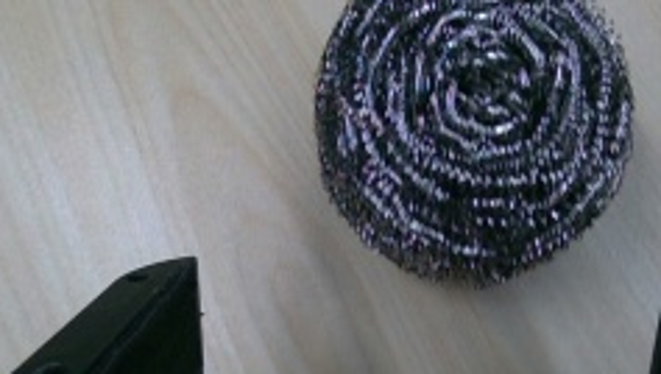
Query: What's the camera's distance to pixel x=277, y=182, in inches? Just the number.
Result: 5.8
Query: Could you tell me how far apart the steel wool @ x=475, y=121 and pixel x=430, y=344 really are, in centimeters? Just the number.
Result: 5.3
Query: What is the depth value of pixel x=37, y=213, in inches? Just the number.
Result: 6.0
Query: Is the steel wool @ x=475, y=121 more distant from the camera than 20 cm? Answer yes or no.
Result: no
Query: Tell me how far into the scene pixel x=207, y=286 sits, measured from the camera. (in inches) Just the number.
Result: 5.6
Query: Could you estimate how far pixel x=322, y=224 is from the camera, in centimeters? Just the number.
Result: 14.3
